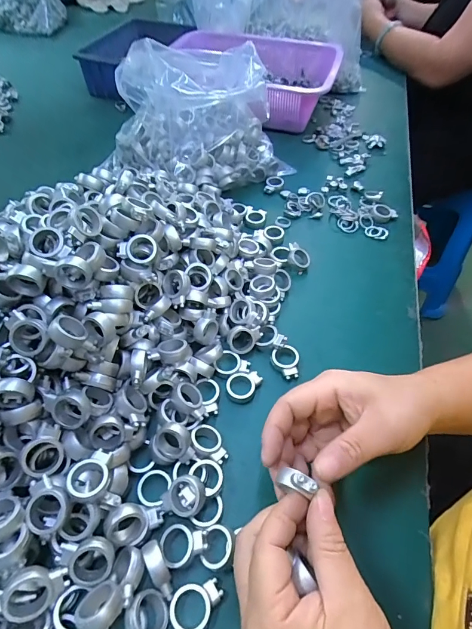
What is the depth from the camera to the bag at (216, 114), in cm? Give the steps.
Opposite edges: (115, 145), (272, 145)
True size parallel to the image plane ≈ 21.1 cm
Apparent size = 272 − 115 = 157 px
Focal length ≈ 360 px
Distance from the camera = focal length × true size / apparent size = 360 × 21.1 / 157 = 48.4 cm
